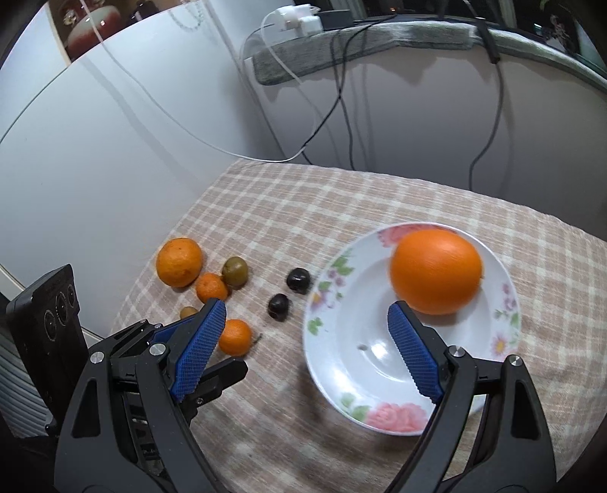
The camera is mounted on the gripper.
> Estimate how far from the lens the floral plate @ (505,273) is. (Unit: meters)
0.139
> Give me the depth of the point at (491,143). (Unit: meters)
0.275
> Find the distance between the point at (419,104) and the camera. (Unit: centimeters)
30.9
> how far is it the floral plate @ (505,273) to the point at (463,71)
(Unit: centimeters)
29.3
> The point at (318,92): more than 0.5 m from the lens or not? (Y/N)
N
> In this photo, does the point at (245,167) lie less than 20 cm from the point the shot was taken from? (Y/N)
N
